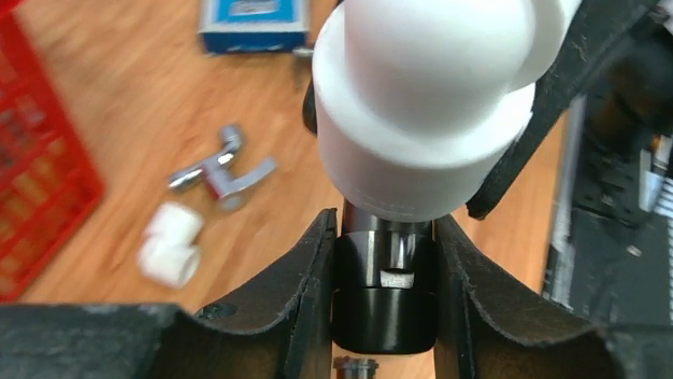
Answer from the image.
Q1. Work out how far the blue box at [254, 19] is from the white elbow fitting at [169, 252].
[A] 0.270 m
[B] 0.415 m
A1. [A]

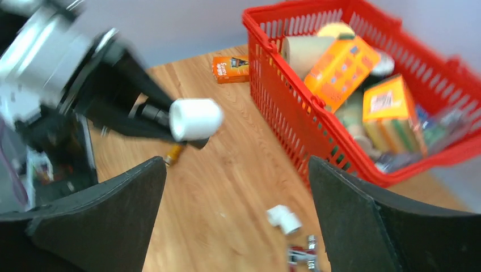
Q2. Work out how far the white elbow fitting at [283, 218] is from the red basket at [311, 133].
[A] 0.373 m
[B] 0.253 m
[C] 0.172 m
A2. [C]

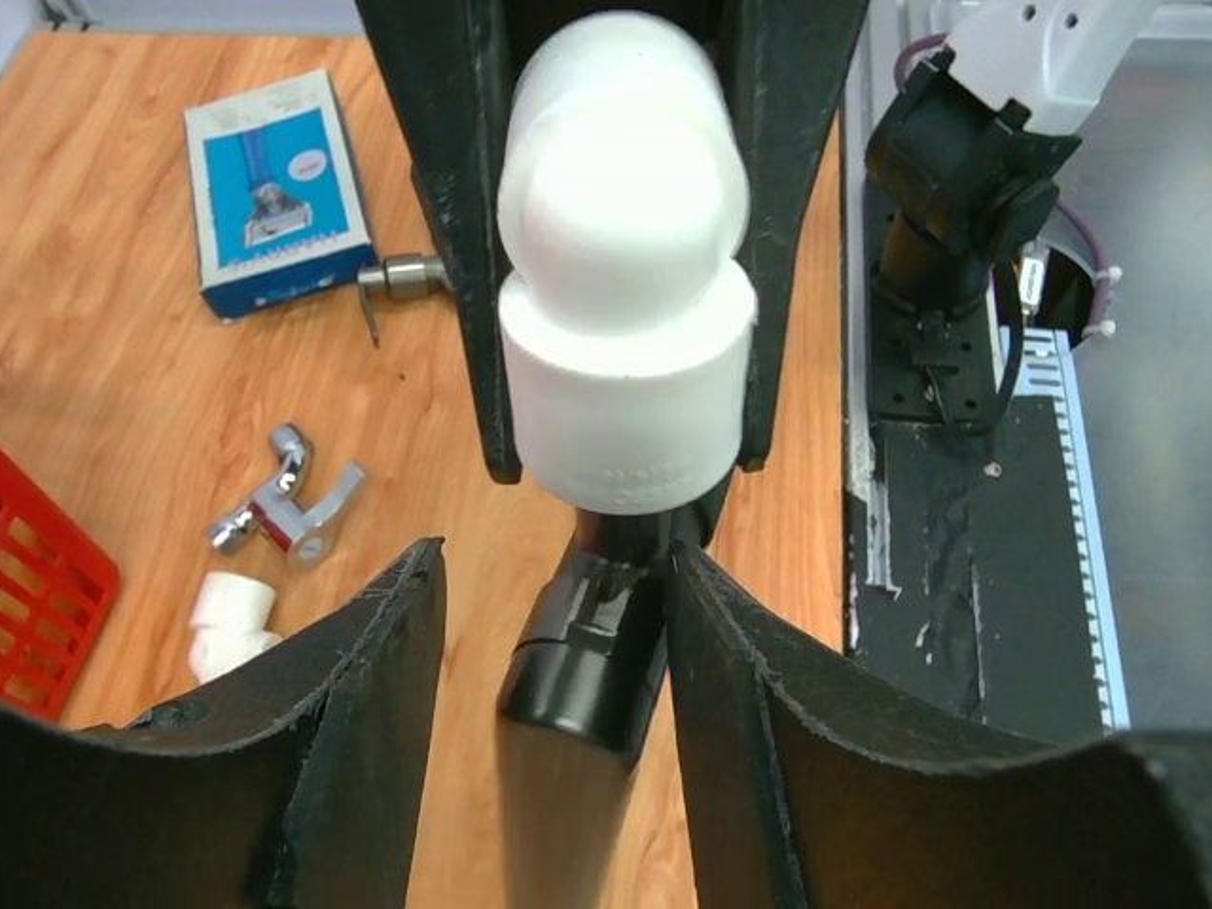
Q3. Work out how far the white fitting at [231, 597] is from the blue box at [283, 226].
[A] 0.134 m
[B] 0.519 m
[C] 0.263 m
A3. [C]

